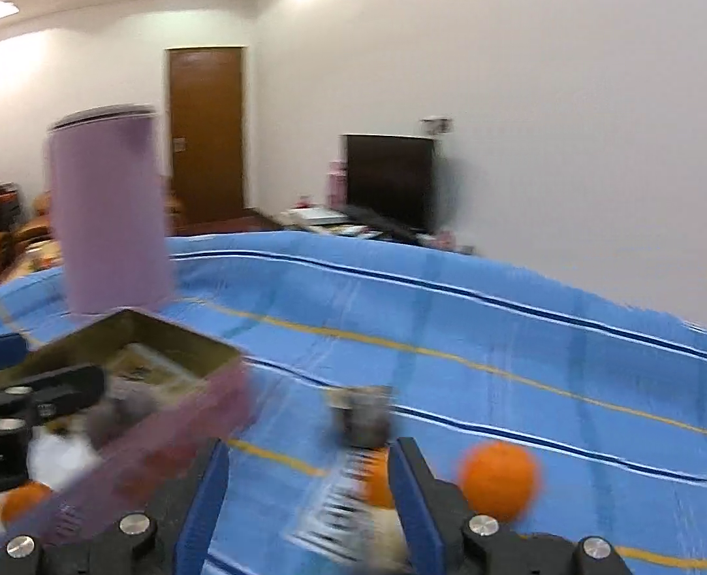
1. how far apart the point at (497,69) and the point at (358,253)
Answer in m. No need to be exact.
Close to 1.49 metres.
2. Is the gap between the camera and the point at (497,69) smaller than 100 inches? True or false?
True
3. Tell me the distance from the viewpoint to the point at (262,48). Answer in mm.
It's roughly 3610 millimetres from the lens.
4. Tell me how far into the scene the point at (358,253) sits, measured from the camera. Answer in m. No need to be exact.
It's roughly 0.43 metres from the lens.
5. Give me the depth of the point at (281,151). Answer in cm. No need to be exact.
352 centimetres.
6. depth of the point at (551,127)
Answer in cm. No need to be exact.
Somewhere near 130 centimetres.
